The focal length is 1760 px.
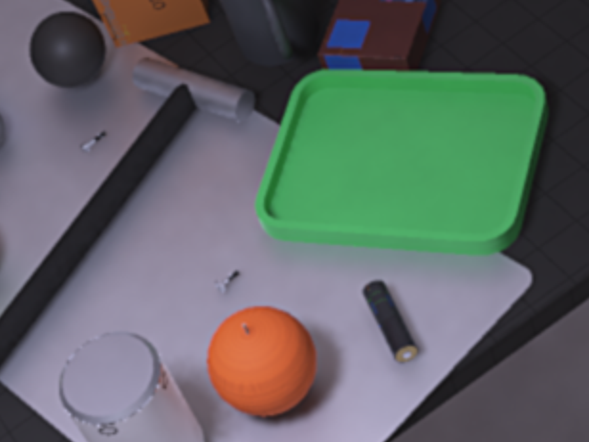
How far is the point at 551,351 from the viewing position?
2.03 m

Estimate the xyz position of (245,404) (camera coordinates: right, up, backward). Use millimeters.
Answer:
(-34, -129, -1239)

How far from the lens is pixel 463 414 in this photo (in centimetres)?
200.4

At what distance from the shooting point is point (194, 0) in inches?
59.65

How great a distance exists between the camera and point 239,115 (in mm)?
1446

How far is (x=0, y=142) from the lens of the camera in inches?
59.32

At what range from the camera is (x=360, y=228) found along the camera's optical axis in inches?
52.58

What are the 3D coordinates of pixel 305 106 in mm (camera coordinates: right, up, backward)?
(8, 94, -1445)

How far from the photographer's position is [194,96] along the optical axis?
4.790ft

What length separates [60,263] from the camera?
4.542 feet

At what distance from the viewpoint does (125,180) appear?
1.42m
